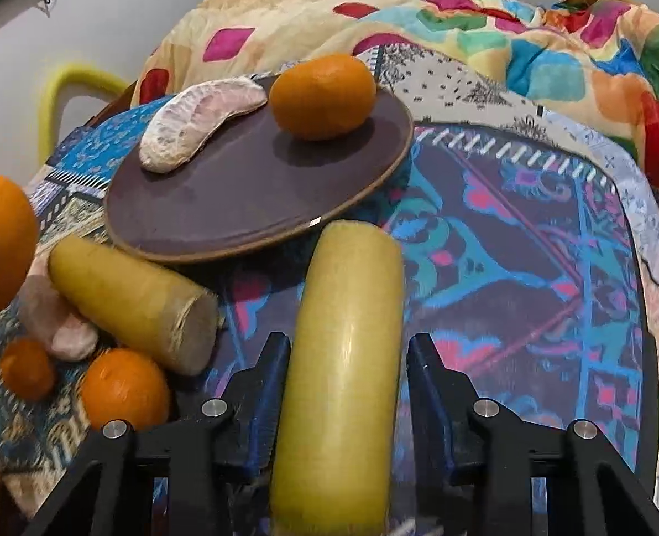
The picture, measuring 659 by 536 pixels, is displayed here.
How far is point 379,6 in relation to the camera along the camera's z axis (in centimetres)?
49.5

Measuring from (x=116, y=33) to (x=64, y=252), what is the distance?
4.767ft

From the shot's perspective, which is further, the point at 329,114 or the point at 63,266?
the point at 329,114

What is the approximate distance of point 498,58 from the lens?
0.35m

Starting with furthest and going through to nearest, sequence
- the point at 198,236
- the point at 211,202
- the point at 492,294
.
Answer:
the point at 211,202, the point at 198,236, the point at 492,294

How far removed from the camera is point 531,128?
0.596 ft

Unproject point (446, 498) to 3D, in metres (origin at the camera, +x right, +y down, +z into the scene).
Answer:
(0.038, 0.076, 0.090)

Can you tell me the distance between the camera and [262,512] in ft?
0.31

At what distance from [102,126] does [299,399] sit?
0.40 metres

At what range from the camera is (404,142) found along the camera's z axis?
0.16m

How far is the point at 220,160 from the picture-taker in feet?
0.68

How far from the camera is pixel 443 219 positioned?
6.23 inches

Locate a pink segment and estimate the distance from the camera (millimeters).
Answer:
(56, 320), 133 millimeters

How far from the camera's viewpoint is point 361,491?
73 mm

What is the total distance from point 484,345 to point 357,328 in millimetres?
56

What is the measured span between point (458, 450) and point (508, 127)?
0.20 meters

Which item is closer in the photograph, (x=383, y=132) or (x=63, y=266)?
(x=63, y=266)

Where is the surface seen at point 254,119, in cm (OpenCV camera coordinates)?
(-5.6, -10.9, 23.2)

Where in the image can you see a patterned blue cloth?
(523, 253)
